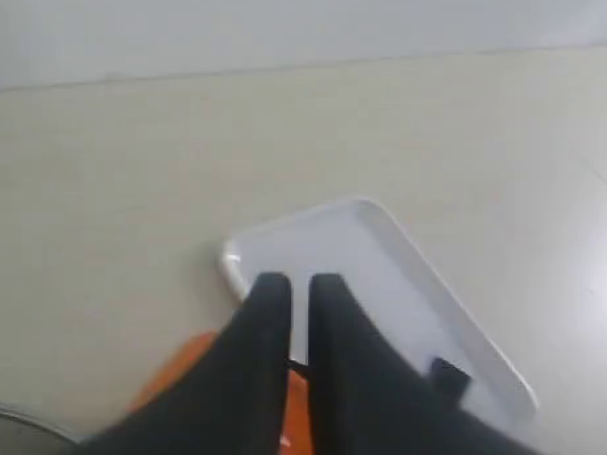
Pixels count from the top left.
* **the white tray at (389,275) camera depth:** 60.1 cm
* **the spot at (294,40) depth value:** 70.9 cm
